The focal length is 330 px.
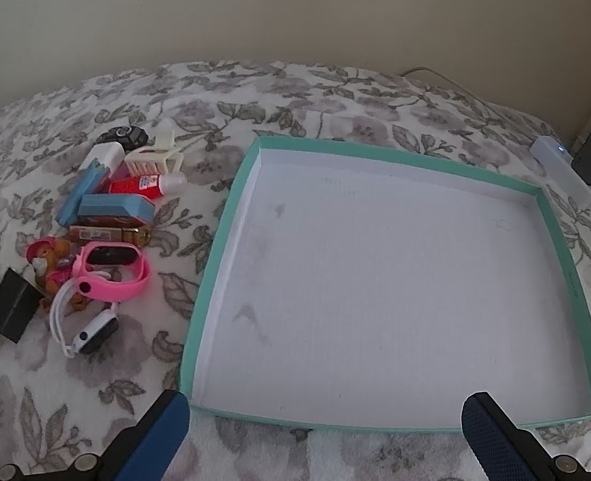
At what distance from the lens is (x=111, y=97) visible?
0.45 metres

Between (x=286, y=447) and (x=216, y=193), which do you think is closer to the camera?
(x=286, y=447)

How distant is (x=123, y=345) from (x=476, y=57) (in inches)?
24.40

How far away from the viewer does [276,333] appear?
0.21 meters

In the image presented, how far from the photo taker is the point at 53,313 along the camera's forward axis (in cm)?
17.7

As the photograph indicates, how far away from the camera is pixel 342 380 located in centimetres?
18.7

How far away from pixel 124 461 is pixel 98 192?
0.897 ft

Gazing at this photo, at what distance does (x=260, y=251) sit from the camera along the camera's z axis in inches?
9.76

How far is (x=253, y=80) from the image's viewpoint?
1.459 ft

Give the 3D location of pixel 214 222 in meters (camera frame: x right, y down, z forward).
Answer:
(-0.068, -0.016, 0.270)

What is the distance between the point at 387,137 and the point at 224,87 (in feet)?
0.80

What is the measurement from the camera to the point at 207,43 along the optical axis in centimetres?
50.7

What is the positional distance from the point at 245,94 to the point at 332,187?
215mm

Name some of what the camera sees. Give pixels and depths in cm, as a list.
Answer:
- white power strip [566,170]: 31.8 cm
- teal-rimmed box lid [571,283]: 21.0 cm

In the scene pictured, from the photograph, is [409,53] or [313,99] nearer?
[313,99]

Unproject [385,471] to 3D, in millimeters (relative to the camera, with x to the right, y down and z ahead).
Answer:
(51, 133, 152)

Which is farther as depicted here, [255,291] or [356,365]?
[255,291]

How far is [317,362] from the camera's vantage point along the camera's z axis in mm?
195
